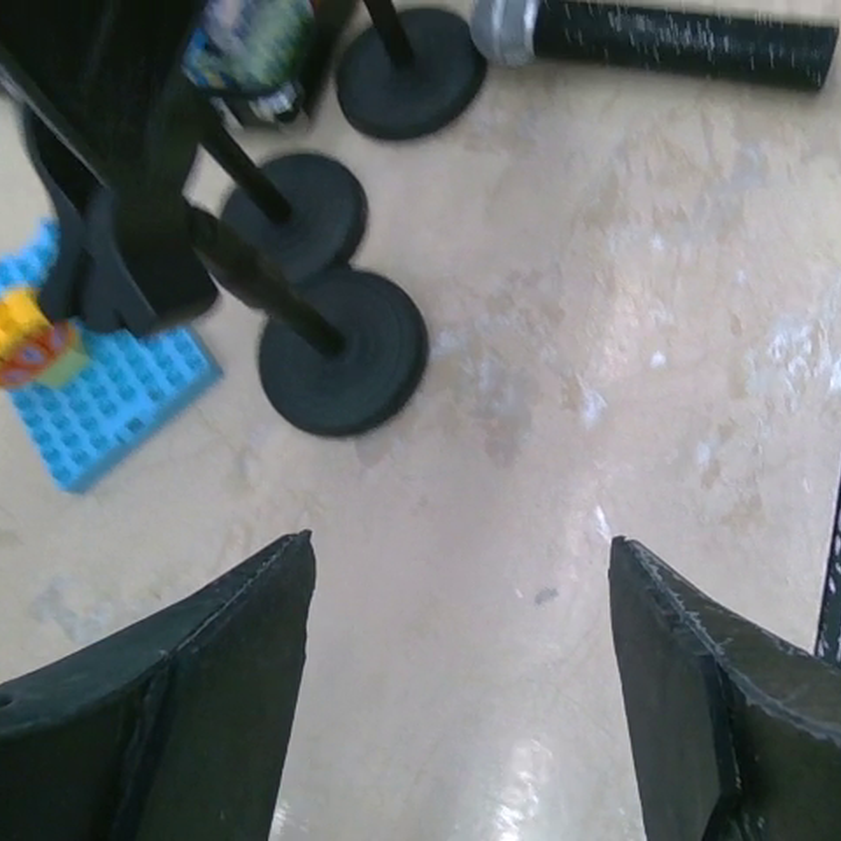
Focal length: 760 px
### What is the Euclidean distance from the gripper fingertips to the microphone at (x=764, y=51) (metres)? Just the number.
0.425

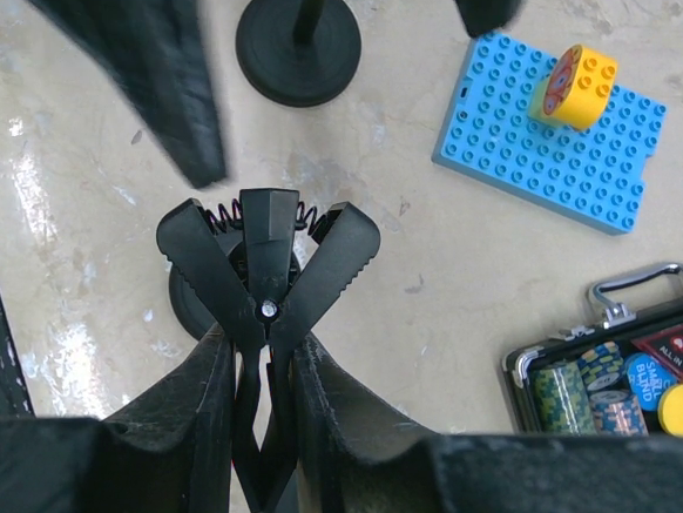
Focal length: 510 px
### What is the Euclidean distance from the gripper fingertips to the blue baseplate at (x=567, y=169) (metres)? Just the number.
0.422

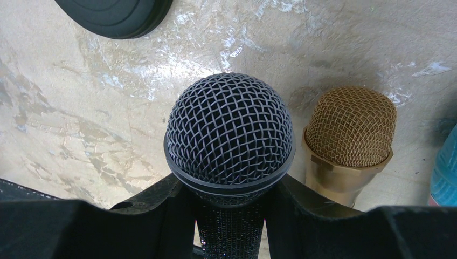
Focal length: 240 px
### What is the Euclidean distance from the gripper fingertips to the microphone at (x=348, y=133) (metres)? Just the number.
0.072

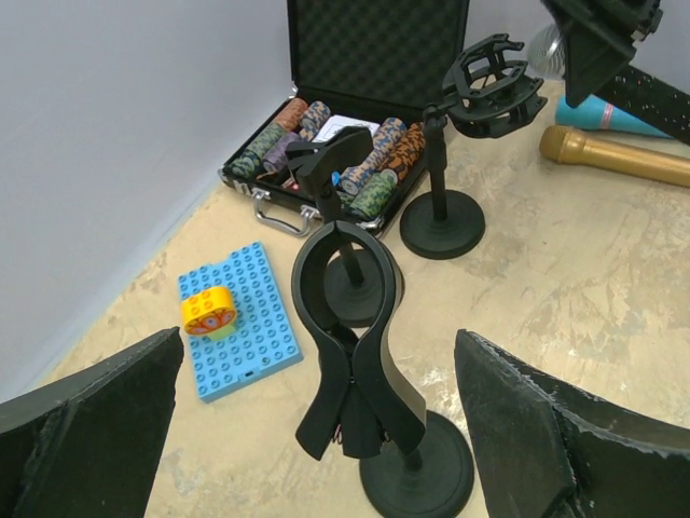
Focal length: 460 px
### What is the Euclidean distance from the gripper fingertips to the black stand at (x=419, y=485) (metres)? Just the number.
0.345

